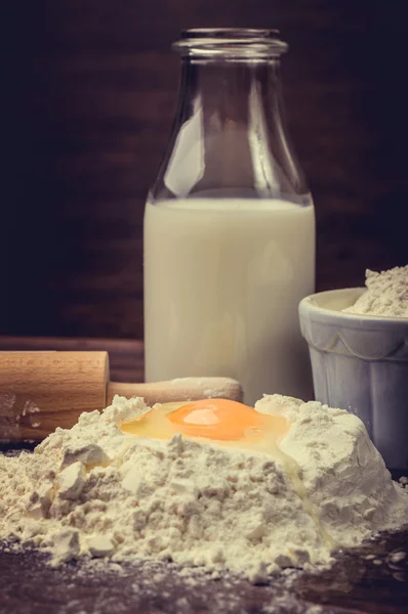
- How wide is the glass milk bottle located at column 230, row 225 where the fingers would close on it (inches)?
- That'd be about 3.5 inches.
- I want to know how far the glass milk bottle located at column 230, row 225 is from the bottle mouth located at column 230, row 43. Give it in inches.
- ~3.7 inches
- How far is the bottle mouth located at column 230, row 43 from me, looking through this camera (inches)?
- Looks like 36.1 inches.
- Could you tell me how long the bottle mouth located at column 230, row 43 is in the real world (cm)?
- 5.9 centimetres, roughly.
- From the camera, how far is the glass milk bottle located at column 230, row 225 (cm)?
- 92.1 centimetres.
